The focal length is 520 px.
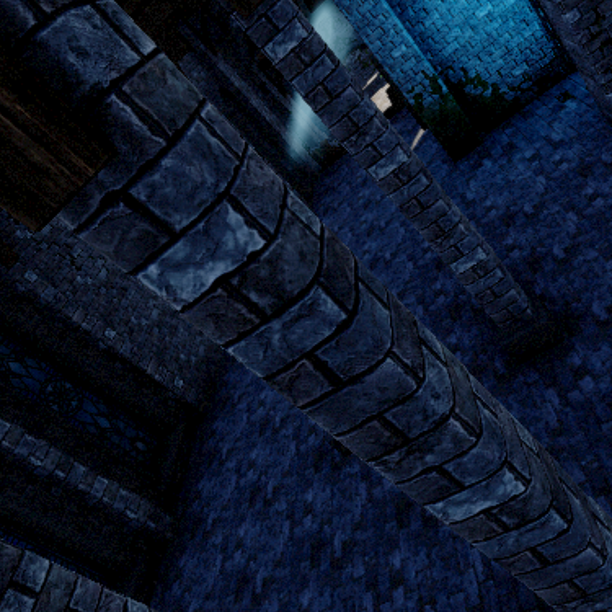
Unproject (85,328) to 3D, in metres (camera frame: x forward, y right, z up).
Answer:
(11.26, -4.57, -0.42)

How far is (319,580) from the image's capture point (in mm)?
7331

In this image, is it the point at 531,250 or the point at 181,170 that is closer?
the point at 181,170

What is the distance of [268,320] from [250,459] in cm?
901

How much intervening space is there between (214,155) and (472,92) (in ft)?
37.8

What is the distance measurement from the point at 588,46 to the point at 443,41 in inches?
153

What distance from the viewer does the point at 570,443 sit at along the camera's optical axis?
5.94m

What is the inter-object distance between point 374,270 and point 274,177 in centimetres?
986

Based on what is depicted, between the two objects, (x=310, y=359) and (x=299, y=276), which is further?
(x=310, y=359)

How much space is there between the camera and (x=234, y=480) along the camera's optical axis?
10.2m

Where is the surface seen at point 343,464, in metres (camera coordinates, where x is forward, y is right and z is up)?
(8.38, 0.61, -2.43)

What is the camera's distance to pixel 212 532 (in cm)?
968

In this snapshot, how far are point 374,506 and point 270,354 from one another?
20.3ft

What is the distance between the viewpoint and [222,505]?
9996 mm

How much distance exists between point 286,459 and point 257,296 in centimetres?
823

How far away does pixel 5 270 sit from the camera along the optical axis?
34.3ft

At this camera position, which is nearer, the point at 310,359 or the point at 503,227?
the point at 310,359

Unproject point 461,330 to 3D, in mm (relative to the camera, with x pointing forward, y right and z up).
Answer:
(8371, 2518, -363)

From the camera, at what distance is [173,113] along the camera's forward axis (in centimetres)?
150

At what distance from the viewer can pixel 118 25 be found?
151cm

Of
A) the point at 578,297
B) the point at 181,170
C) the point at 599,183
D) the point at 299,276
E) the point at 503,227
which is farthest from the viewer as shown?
the point at 503,227

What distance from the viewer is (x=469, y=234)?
6.03 metres

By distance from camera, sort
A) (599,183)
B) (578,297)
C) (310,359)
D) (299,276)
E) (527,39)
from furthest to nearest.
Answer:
1. (527,39)
2. (599,183)
3. (578,297)
4. (310,359)
5. (299,276)
